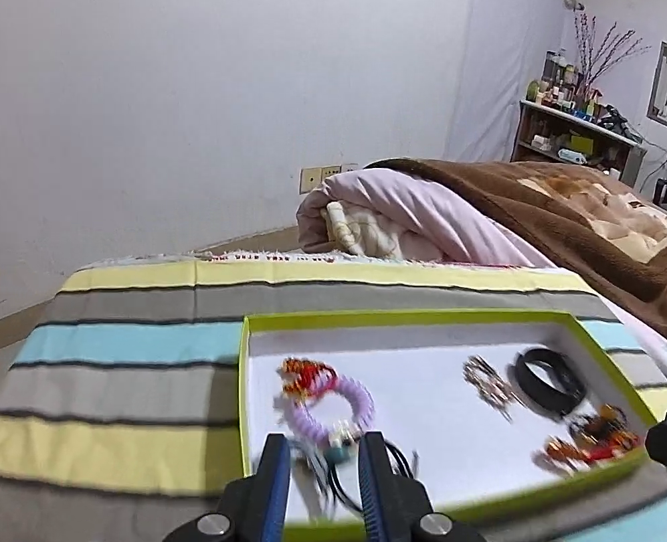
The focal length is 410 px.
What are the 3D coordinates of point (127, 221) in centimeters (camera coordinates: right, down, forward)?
(-60.1, -16.6, 110.5)

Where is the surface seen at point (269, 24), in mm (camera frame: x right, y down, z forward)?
(-185, -765, 1090)

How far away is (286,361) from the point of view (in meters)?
0.266

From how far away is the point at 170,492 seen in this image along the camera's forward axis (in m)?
0.180

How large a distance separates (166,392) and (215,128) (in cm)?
107.6

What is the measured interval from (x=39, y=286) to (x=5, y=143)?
437 mm

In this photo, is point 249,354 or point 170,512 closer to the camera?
point 170,512

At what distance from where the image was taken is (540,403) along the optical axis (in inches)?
10.21

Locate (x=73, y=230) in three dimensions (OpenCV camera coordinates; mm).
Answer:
(-731, -143, 1001)

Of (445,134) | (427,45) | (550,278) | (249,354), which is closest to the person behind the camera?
(249,354)

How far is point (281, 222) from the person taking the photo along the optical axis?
1470 mm

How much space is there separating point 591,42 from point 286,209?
226.2 cm

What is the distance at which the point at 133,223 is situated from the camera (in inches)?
44.05

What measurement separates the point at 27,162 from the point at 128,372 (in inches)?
37.46

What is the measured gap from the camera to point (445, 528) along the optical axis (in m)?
0.067

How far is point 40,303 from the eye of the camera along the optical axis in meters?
1.002

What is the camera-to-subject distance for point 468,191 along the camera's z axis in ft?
2.165

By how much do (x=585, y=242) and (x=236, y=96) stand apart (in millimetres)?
1009

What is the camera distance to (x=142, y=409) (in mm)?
227

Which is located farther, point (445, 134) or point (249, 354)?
point (445, 134)

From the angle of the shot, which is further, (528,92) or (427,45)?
(528,92)

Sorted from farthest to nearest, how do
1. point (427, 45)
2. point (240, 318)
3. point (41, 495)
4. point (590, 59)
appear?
1. point (590, 59)
2. point (427, 45)
3. point (240, 318)
4. point (41, 495)

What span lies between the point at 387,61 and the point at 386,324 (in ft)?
4.654
